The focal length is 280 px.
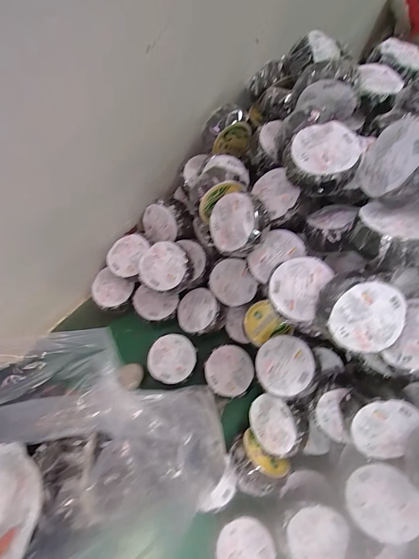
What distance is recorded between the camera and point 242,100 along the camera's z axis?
1.019m

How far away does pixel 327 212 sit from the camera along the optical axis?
0.830 metres

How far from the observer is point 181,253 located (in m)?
0.912

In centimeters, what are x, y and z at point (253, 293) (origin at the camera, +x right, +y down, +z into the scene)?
(14.5, 4.8, 93.4)

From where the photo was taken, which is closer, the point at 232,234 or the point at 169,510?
the point at 169,510

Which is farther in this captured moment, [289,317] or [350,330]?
[289,317]

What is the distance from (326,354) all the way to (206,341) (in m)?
0.393

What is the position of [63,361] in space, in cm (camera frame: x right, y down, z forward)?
(-43.4, 24.5, 84.2)

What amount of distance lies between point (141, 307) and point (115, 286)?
134 millimetres

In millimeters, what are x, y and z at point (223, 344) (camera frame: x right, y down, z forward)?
(51, 227, 992)

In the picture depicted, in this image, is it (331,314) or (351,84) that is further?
(351,84)

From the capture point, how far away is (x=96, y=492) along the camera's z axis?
1.628 feet

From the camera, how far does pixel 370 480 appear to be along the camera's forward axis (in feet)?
2.239

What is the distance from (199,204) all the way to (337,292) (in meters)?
0.467

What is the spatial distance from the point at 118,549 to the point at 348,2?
1803 mm

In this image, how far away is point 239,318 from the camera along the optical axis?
1009 mm

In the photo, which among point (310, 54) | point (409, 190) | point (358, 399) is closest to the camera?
point (409, 190)

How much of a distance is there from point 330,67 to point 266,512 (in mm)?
1226

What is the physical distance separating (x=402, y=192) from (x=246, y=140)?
1.791 ft

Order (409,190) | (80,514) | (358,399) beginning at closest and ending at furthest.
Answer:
(80,514), (409,190), (358,399)

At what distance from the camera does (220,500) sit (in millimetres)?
835

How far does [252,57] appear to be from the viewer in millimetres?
1003

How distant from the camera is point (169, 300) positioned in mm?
1053
